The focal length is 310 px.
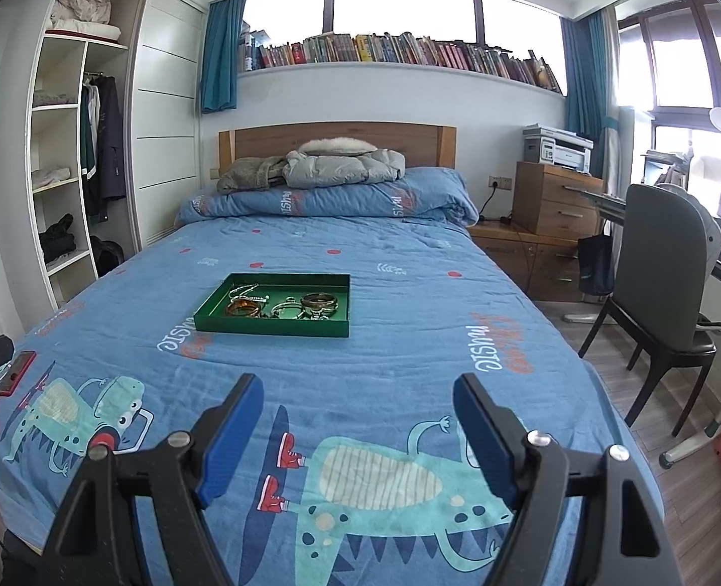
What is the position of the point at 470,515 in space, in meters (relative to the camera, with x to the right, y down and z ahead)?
(0.114, 0.231, 0.243)

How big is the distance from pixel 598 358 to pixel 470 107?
1.67m

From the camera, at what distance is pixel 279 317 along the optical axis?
59.8 cm

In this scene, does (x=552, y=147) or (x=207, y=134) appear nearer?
(x=552, y=147)

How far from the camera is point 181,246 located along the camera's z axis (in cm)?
106.2

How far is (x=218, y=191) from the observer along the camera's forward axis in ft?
4.85

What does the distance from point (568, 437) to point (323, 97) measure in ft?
6.76

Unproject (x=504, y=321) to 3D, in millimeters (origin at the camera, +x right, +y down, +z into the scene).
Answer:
(305, 60, 602)

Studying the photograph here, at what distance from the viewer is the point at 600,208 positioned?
117.9 cm

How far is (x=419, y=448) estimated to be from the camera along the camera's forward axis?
1.077ft

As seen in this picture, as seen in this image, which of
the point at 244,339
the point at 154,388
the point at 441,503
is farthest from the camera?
the point at 244,339

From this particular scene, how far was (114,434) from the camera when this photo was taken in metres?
0.30

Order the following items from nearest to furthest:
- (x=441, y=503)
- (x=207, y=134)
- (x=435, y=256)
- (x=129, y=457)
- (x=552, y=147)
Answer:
(x=129, y=457), (x=441, y=503), (x=435, y=256), (x=552, y=147), (x=207, y=134)

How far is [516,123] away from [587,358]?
1529mm

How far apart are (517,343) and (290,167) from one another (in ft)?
4.29

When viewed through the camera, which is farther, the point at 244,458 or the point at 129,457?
the point at 244,458

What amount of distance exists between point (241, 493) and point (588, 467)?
32.7 centimetres

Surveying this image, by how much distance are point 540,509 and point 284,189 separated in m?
1.59

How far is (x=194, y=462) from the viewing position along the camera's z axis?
6.5 centimetres

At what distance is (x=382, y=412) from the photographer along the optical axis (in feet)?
1.25

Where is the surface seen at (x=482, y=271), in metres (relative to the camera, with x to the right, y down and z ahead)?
(0.370, -0.065, 0.882)

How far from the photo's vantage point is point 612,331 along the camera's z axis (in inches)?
55.97

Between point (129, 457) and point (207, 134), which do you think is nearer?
point (129, 457)
